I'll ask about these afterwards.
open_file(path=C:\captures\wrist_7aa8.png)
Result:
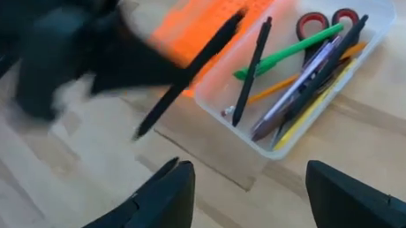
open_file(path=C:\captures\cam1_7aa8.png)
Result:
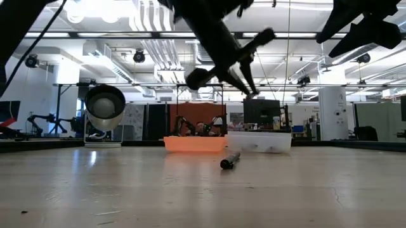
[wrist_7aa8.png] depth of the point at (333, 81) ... 0.293 meters
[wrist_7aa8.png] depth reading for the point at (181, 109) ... 0.388 meters
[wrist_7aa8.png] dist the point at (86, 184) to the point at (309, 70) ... 0.319 meters
